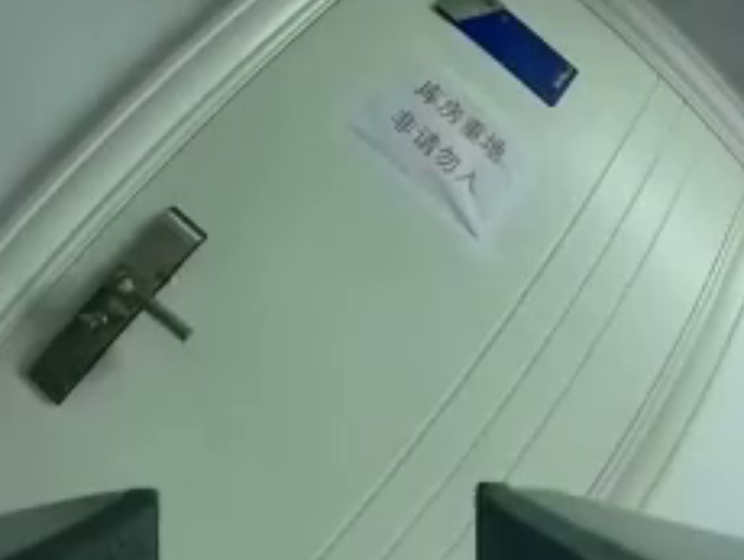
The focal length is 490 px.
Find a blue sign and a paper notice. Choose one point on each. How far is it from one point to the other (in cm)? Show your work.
Blue sign: at (506, 43), depth ≈ 82.1 cm
Paper notice: at (441, 153), depth ≈ 77.2 cm
Difference in the image plane ≈ 26.6 cm
Depth difference = 82.1 - 77.2 = 4.9 cm
Total distance = √(difference in the image plane² + depth difference²) = √(26.6² + 4.9²) = 27.0 cm
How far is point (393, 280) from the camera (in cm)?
72.9
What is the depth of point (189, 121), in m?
0.73
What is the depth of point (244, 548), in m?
0.64
